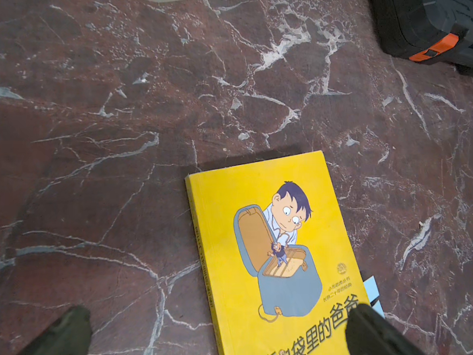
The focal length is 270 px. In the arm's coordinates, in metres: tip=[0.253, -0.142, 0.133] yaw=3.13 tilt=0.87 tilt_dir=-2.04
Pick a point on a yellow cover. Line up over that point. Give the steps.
Yellow cover: pixel (284, 285)
Going straight down, the gripper lands at: (141, 280)
Offset right in the picture ≈ 0.117 m
Offset up in the picture ≈ -0.008 m
Picture right, in the arm's axes = (cos(yaw), sin(yaw)) = (cos(3.13), sin(3.13)) = (-1.000, 0.012)
Picture up, in the arm's axes = (-sin(yaw), cos(yaw)) = (-0.012, -1.000)
Move = offset right × picture right + offset up × picture up = 0.117 × (-1.000, 0.012) + (-0.008) × (-0.012, -1.000) = (-0.117, 0.009) m
New position = tip + move = (0.253, -0.142) + (-0.117, 0.009) = (0.136, -0.133) m
Length of the move = √((-0.117)² + 0.009²) = 0.117 m
Lined up already (within 0.02 m)? 0.117 ≥ 0.02, so no
